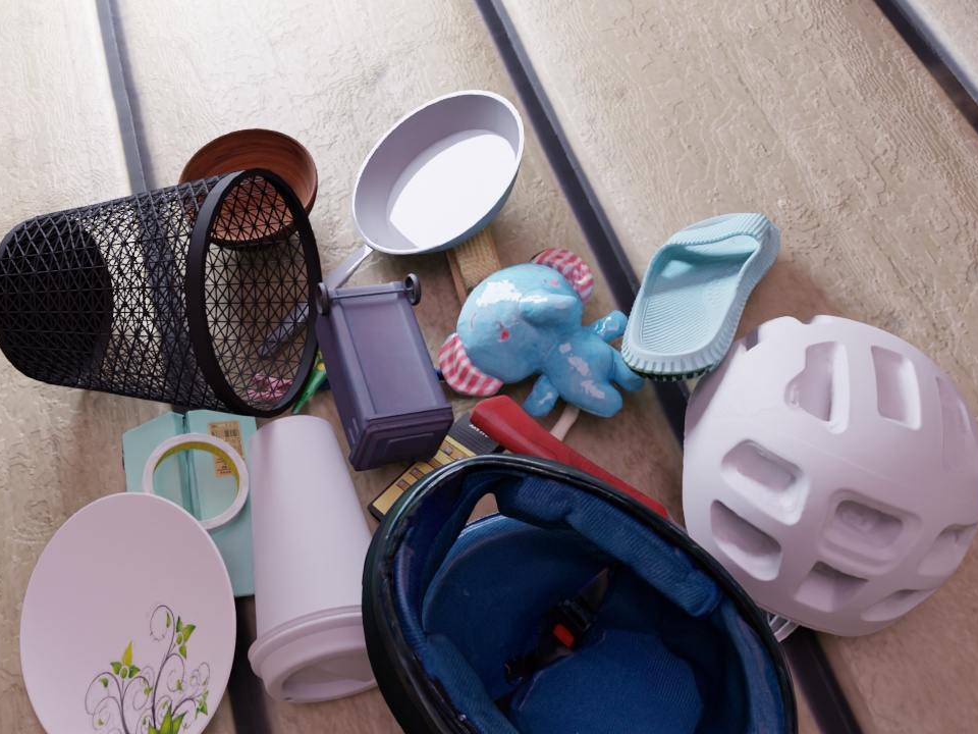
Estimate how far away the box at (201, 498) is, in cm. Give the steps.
Edge pixels: (234, 414), (234, 595)
True size across the line of sight ≈ 16.7 cm
Size in the image = 595 − 414 = 181 px
Focal length ≈ 930 px
Depth = focal length × true size ÷ size in the image = 930 × 16.7 ÷ 181 = 85.8 cm
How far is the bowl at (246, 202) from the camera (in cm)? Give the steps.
Edge pixels: (178, 181), (317, 181)
True size across the line of sight ≈ 14.8 cm
Size in the image = 317 − 178 = 139 px
Depth = focal length × true size ÷ size in the image = 930 × 14.8 ÷ 139 = 99.0 cm
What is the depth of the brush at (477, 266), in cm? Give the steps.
Edge pixels: (490, 228), (460, 303)
True size across the line of sight ≈ 8.3 cm
Size in the image = √((490 − 460)² + (303 − 228)²) = 81 px
Depth = focal length × true size ÷ size in the image = 930 × 8.3 ÷ 81 = 95.3 cm
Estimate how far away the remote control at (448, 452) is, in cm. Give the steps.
Edge pixels: (367, 508), (490, 438)
True size across the line of sight ≈ 12.9 cm
Size in the image = √((490 − 367)² + (508 − 438)²) = 142 px
Depth = focal length × true size ÷ size in the image = 930 × 12.9 ÷ 142 = 84.5 cm
